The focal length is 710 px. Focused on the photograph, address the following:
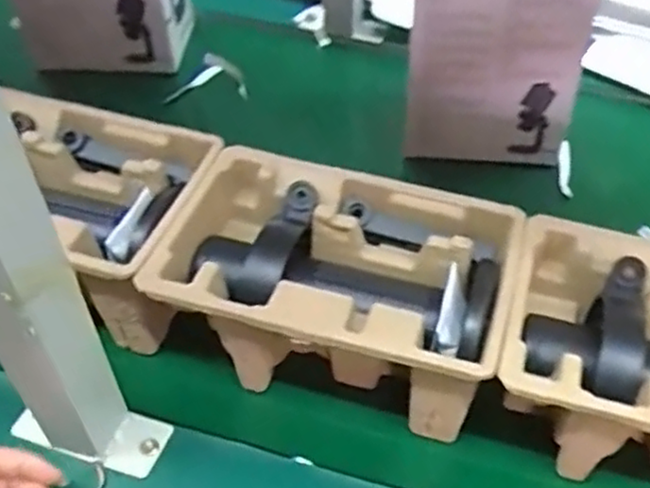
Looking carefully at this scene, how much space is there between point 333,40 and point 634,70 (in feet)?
1.12

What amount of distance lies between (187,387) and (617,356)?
29.5 centimetres

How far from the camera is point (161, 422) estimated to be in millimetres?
495

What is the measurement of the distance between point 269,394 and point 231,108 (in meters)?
0.39

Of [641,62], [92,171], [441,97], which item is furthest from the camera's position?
[641,62]

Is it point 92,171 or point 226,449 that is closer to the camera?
point 226,449

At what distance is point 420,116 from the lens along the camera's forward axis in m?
0.65

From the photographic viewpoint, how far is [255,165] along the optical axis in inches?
20.58

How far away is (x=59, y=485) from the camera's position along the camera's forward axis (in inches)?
17.27

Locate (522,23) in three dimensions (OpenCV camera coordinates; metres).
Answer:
(0.160, -0.177, 0.566)

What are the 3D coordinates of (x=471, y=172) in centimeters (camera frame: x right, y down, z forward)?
(14.4, -7.0, 68.8)

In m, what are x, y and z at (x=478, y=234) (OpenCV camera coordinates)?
(0.108, -0.007, 0.494)

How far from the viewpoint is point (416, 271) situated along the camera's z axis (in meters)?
0.49

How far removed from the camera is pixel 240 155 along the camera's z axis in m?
0.52

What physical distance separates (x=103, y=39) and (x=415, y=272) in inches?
24.00

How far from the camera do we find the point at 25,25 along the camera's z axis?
2.918 feet

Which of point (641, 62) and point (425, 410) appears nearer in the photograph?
point (425, 410)

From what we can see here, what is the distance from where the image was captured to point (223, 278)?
1.548 ft

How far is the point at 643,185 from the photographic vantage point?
775 millimetres

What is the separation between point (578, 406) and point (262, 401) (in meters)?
0.22

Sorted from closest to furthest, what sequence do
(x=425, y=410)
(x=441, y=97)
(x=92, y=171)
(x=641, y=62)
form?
(x=425, y=410)
(x=92, y=171)
(x=441, y=97)
(x=641, y=62)

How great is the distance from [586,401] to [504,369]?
48 mm

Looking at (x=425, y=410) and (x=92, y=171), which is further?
(x=92, y=171)
